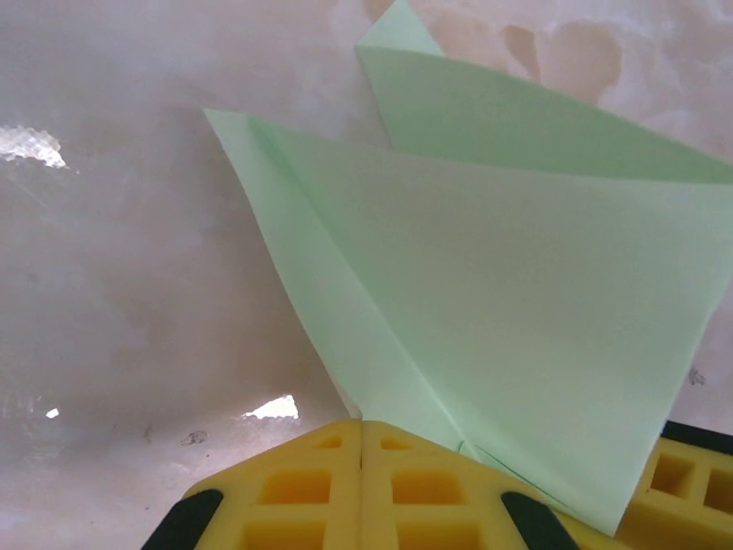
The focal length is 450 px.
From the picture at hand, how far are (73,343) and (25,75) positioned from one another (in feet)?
0.160

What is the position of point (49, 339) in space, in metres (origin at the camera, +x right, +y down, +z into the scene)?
(-0.060, 0.012, 0.086)

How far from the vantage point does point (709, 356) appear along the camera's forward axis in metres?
0.171

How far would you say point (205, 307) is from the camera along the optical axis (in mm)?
96

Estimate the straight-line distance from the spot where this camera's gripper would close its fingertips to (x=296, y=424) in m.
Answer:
0.024

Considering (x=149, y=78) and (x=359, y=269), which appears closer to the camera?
(x=149, y=78)

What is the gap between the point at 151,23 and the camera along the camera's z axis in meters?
0.080

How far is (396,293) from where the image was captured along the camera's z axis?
4.20 inches

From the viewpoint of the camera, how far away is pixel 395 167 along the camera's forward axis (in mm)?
99

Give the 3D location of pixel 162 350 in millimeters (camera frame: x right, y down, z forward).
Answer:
(-41, 15, 94)

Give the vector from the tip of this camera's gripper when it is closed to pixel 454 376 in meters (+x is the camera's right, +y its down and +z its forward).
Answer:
(0.022, -0.011, 0.015)

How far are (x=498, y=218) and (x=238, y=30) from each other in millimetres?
64

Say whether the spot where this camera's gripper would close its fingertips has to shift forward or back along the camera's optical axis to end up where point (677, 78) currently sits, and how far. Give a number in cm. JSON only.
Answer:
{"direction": "forward", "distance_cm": 3.7}

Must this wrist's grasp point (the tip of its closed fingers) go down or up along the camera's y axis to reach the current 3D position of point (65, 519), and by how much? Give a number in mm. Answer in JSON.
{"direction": "down", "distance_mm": 17}

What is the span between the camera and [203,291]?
95 millimetres

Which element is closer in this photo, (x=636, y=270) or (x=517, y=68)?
(x=636, y=270)

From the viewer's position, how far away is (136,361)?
0.305 feet

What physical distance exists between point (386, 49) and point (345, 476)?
0.278ft

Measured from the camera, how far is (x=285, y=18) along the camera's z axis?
8.8cm

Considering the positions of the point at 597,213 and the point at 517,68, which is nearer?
the point at 597,213

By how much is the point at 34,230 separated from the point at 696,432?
146 mm

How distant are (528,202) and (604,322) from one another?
2.9 cm

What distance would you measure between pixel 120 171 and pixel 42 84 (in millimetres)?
18

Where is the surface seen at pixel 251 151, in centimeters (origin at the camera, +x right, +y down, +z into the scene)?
(-2.2, -2.6, 9.2)

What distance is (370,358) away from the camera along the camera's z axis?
0.110 meters
